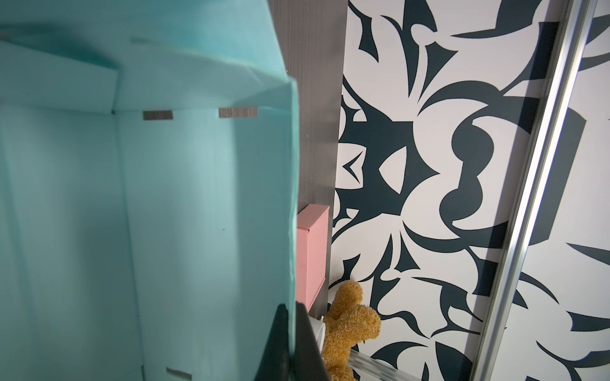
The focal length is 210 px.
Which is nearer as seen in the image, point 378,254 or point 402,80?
point 402,80

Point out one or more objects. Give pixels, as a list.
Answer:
- teal paper box (198, 197)
- pink box (313, 257)

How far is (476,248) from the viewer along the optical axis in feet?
1.785

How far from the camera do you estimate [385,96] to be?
56.0 centimetres

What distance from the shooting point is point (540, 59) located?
442 millimetres

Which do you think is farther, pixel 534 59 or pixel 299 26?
pixel 534 59

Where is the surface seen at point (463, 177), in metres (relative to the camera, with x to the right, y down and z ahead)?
(0.422, -0.033, 0.528)

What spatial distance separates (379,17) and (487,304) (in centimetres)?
74.4

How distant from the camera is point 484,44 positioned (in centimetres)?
47.1

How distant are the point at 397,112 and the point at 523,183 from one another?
1.021ft

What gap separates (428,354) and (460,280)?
0.837ft

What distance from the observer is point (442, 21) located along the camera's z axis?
0.490 metres

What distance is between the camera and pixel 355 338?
504 mm

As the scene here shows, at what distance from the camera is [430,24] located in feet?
1.636

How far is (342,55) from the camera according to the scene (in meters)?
0.513

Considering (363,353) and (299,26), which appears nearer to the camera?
(299,26)

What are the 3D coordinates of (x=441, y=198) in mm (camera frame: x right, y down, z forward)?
(386, 16, 555)

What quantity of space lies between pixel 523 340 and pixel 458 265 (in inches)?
8.60
